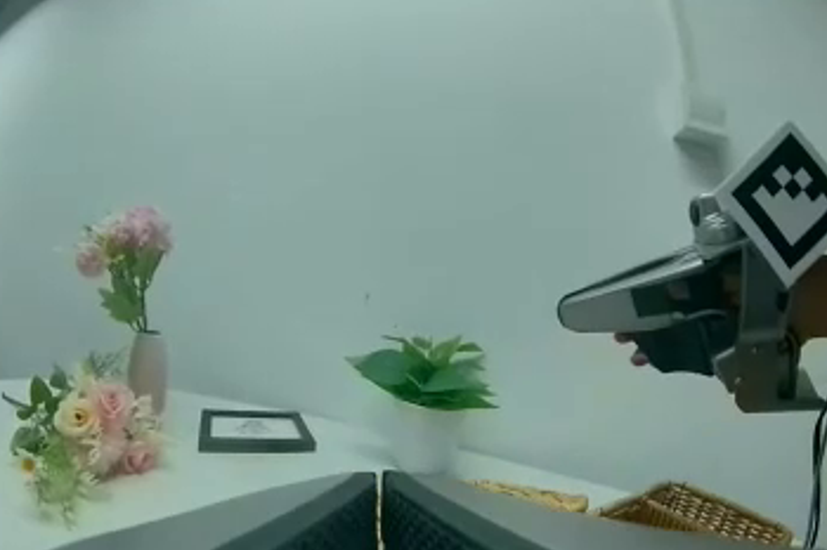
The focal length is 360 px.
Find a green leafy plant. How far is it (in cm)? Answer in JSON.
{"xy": [424, 374], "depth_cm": 43.6}
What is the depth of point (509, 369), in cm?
53.2
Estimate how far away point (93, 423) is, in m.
0.277
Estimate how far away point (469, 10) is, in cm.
55.3
